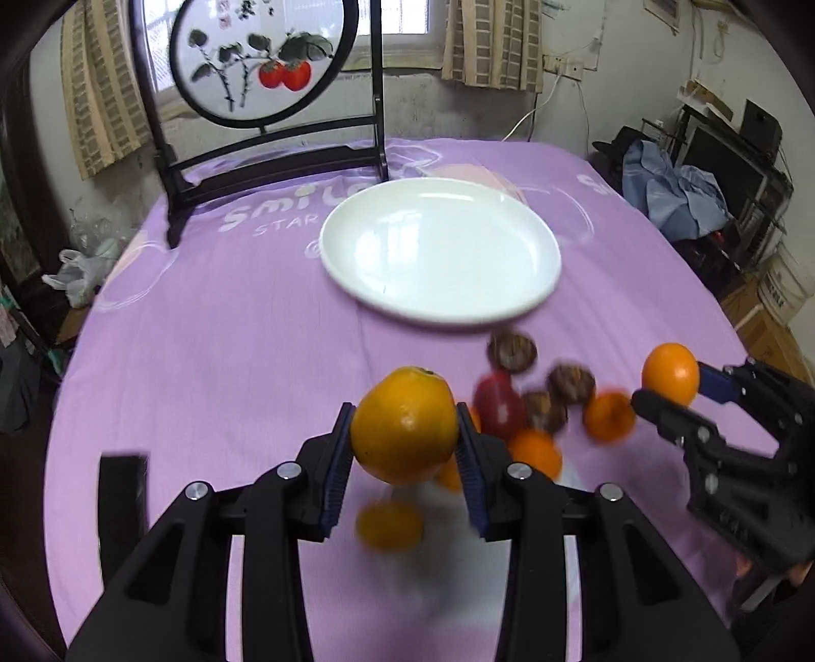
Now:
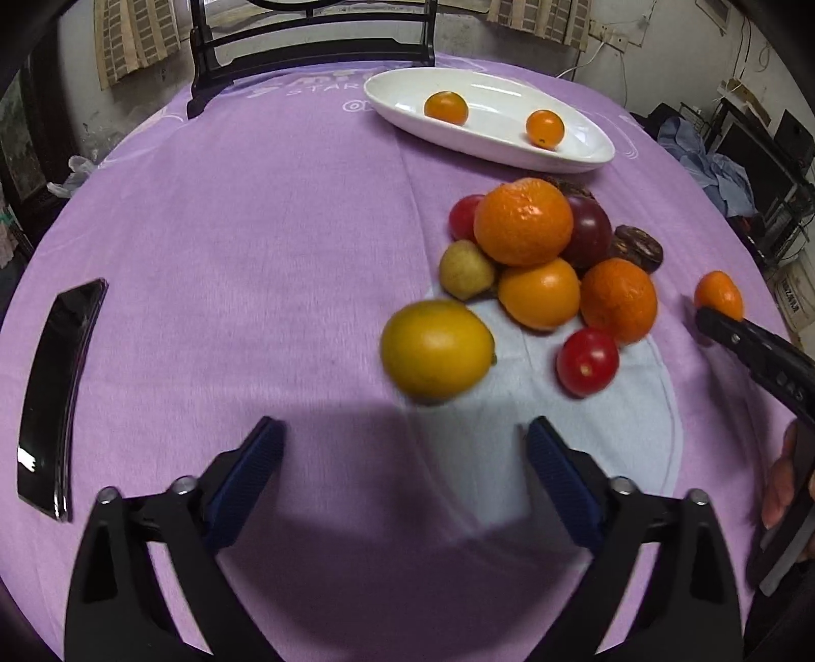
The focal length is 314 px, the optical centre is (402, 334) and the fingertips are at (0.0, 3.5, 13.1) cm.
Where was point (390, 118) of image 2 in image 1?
[344, 288]
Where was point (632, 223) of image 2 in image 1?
[572, 346]
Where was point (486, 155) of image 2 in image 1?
[428, 326]
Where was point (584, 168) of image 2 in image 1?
[520, 311]
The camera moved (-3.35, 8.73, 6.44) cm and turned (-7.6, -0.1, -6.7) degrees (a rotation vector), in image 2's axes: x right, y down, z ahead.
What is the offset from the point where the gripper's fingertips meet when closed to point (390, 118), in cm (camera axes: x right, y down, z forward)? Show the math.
In image 1: (344, 288)
Lens distortion: too large to triangulate
Depth by eye ~ 20.2 cm
Right of the camera ~ -0.9 cm
Down from the camera ~ -16.9 cm
From the fingertips = (right, down, depth) - fingertips = (-0.9, -16.9, 20.2) - (0.0, 3.5, 13.1) = (-0.9, -20.4, 7.1) cm
Is that point where the fingertips would close? no
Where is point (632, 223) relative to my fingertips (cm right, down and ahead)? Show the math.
In image 1: (572, 346)
Lens distortion: too large to triangulate
Depth by eye ~ 20.4 cm
Right of the camera ~ 19.8 cm
Down from the camera ~ -9.6 cm
From the fingertips = (right, down, depth) - fingertips = (19.8, -9.6, 20.4) - (0.0, 3.5, 13.1) = (19.8, -13.1, 7.3) cm
Is that point where the fingertips would close? no
